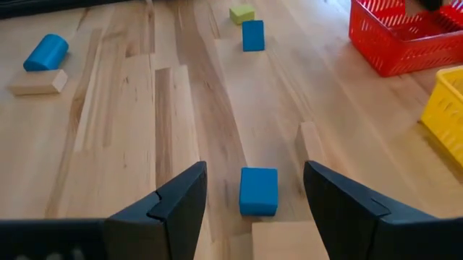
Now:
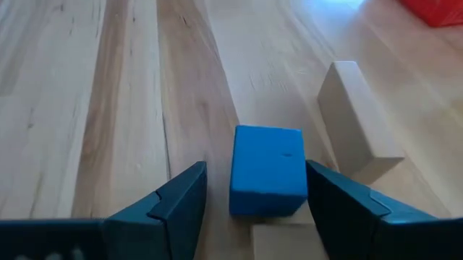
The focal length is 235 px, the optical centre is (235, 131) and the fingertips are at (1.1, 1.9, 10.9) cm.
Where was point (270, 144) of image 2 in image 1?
[260, 178]
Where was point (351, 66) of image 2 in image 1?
[310, 126]
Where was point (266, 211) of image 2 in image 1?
[259, 214]
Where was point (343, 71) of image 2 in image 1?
[304, 130]
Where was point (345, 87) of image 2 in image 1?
[304, 141]
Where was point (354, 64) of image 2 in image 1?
[312, 124]
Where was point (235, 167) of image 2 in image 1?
[241, 190]
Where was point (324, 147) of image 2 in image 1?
[296, 175]
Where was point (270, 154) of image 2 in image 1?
[259, 184]
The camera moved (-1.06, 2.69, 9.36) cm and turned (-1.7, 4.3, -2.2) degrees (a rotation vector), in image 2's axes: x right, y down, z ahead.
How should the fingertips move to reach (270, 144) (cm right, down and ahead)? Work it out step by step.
In image 1: (260, 178)
Lens distortion: small
Without the rotation = (260, 178) rotated by (1.7, -4.3, 2.2) degrees = (241, 171)
Parallax in x = 241 - 270 = -29 px
Pixels from centre = 241 - 235 = 6 px
Depth = (focal length * move right - pixels from centre * move ahead) / parallax = (235 * (-1.06) - 6 * 9.36) / (-29) = (-249.1 - 56.16) / (-29) = -305.26 / (-29) = 10.5 cm
Right of the camera = (x - centre x) * depth / focal length = (270 - 235) * 10.5 / 235 = 1.6 cm
Down from the camera = (y - centre y) * depth / focal length = (144 - 131) * 10.5 / 235 = 0.6 cm
From the fingertips = (right, down, depth) - fingertips = (1.6, 0.6, 10.5) - (1.1, 1.9, 10.9) = (0.5, -1.3, -0.4) cm
Between the fingers? maybe
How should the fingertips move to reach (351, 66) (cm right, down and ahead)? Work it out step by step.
In image 1: (310, 126)
Lens distortion: small
Without the rotation = (310, 126) rotated by (1.7, -4.3, 2.2) degrees = (291, 122)
Parallax in x = 291 - 351 = -60 px
Pixels from centre = 291 - 235 = 56 px
Depth = (focal length * move right - pixels from centre * move ahead) / parallax = (235 * (-1.06) - 56 * 9.36) / (-60) = (-249.1 - 524.16) / (-60) = -773.26 / (-60) = 12.9 cm
Right of the camera = (x - centre x) * depth / focal length = (351 - 235) * 12.9 / 235 = 6.4 cm
Down from the camera = (y - centre y) * depth / focal length = (66 - 131) * 12.9 / 235 = -3.6 cm
From the fingertips = (right, down, depth) - fingertips = (6.4, -3.6, 12.9) - (1.1, 1.9, 10.9) = (5.3, -5.5, 2.0) cm
Between the fingers? no
